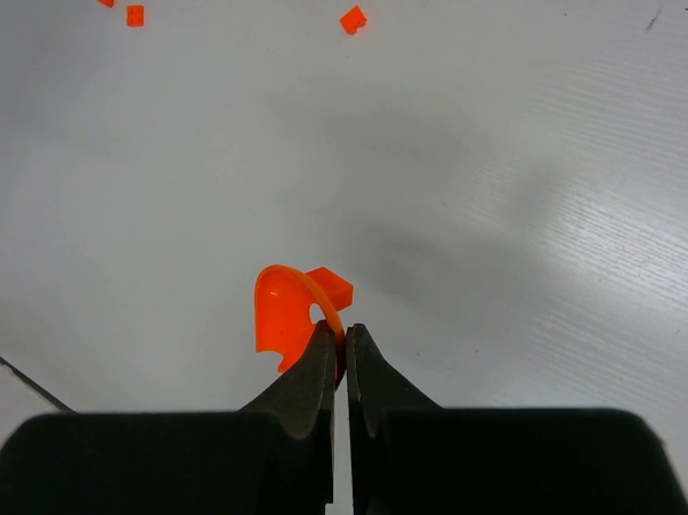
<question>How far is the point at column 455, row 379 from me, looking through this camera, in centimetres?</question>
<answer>Its depth is about 31.3 cm.</answer>
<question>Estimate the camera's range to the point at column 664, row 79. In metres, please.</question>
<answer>Around 0.249 m.</answer>
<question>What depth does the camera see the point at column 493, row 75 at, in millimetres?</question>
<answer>Its depth is about 282 mm.</answer>
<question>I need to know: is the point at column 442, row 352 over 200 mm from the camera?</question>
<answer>yes</answer>
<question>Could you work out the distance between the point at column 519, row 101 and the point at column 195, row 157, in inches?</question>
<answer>~9.9 in</answer>
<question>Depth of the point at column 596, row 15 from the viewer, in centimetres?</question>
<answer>About 25.8 cm from the camera.</answer>
